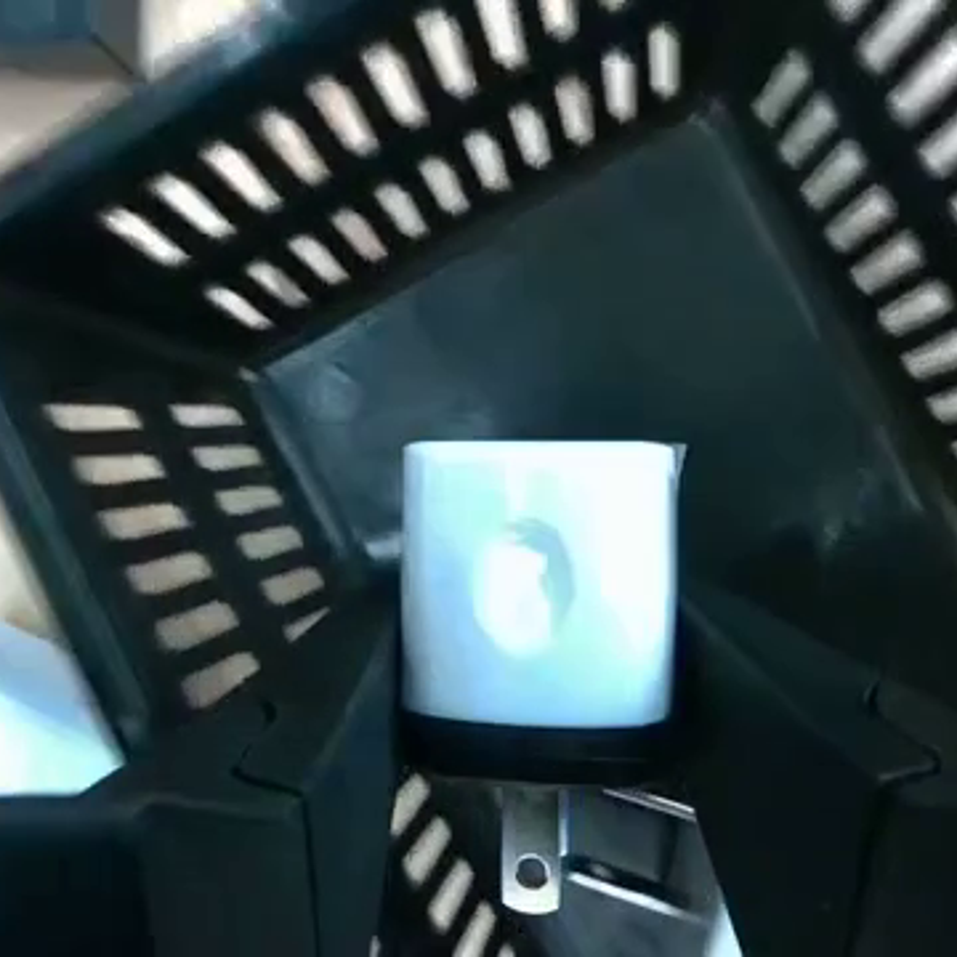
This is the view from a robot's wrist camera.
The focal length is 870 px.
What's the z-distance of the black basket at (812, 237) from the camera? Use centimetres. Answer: Around 12.6 centimetres.
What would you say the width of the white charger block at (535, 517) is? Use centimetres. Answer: Around 2.8 centimetres.
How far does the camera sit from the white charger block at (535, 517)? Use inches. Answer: Around 3.4 inches.
